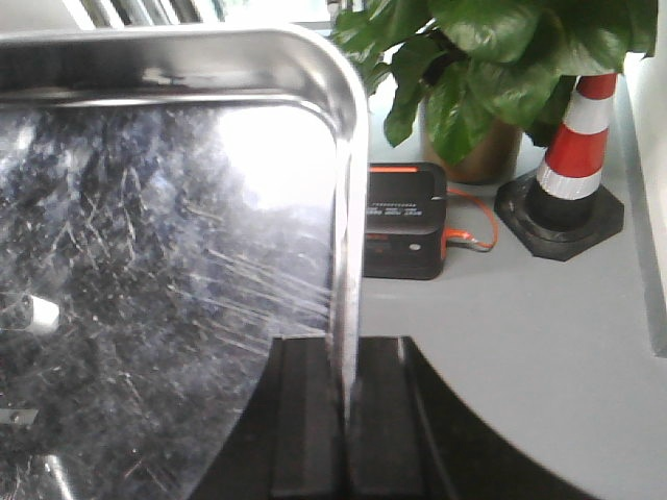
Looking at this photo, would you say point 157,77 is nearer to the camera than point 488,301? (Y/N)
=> Y.
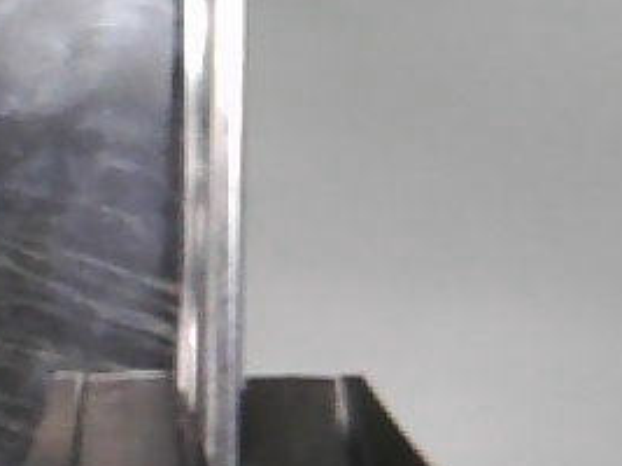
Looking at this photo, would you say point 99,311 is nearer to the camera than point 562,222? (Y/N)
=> Y.
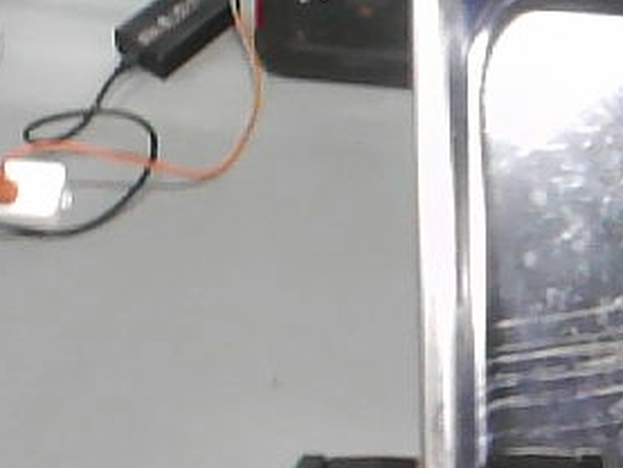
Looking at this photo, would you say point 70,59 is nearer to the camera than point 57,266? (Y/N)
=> N.
